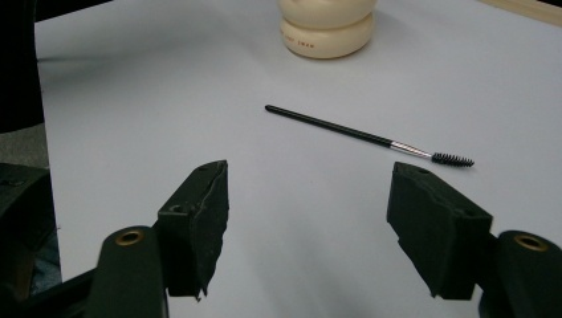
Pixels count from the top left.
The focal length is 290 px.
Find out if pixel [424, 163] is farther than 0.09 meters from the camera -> yes
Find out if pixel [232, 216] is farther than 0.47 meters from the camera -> no
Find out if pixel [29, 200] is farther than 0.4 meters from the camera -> no
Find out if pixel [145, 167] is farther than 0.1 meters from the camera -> yes
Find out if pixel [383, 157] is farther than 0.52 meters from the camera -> no
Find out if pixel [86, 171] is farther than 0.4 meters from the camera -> no
